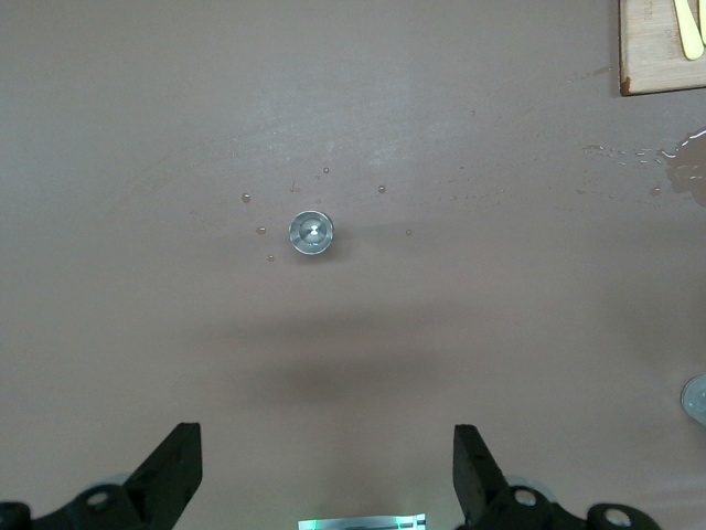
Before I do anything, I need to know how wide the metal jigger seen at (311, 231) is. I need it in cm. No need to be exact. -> 6
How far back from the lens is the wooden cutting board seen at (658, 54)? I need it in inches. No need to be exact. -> 21
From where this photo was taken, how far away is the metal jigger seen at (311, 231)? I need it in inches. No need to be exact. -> 23
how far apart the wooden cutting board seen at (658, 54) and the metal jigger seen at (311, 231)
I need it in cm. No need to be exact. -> 50
